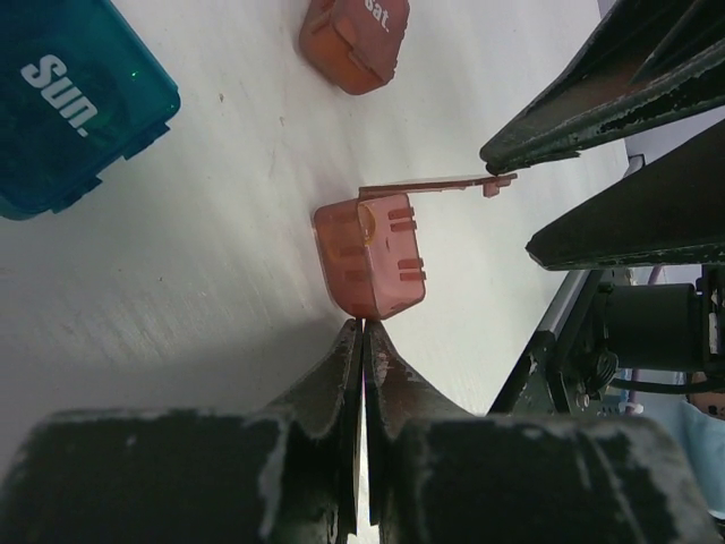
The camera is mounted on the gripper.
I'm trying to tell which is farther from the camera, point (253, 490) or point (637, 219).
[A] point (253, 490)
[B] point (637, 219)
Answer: B
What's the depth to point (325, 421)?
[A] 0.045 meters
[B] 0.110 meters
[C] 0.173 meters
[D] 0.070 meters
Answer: D
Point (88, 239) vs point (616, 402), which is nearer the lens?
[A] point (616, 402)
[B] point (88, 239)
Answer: B
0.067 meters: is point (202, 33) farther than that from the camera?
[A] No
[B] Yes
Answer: B
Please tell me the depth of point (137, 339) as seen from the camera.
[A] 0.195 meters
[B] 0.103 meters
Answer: B
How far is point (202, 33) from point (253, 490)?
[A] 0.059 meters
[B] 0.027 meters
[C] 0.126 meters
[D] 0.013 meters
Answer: C
